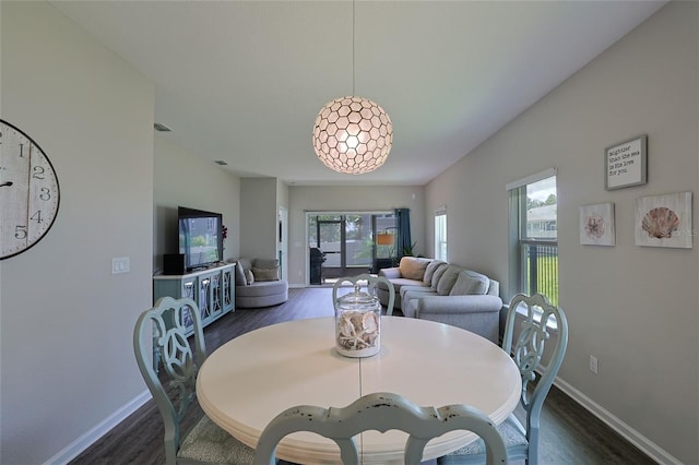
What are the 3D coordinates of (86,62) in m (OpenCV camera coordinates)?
(-1.71, -1.10, 1.99)

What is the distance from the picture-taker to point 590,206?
2295 millimetres

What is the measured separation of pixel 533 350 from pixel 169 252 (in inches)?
172

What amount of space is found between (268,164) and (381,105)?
3001mm

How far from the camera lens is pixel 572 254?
99.3 inches

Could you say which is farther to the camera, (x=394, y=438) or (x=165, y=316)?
(x=165, y=316)

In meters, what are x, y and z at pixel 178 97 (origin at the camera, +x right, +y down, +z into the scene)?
(-1.59, -1.25, 2.84)

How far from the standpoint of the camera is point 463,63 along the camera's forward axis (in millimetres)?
2287

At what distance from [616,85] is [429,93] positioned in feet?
4.30

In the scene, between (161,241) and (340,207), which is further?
(340,207)

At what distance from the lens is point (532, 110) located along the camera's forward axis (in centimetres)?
304

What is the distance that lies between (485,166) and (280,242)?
471cm

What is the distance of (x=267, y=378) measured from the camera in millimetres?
1185

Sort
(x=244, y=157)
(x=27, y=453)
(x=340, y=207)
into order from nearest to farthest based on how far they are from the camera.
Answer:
(x=27, y=453)
(x=244, y=157)
(x=340, y=207)

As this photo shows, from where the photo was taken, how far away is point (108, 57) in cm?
214

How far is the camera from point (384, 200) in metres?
7.90

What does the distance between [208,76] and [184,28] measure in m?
0.58

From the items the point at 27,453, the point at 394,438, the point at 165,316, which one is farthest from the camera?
the point at 165,316

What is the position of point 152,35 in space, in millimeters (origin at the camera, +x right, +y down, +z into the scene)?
(-1274, -1274, 1977)

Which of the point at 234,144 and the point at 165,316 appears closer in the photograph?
the point at 165,316

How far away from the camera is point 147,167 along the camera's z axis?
2.53m

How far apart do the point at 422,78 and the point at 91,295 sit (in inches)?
113

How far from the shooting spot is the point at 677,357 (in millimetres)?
1680
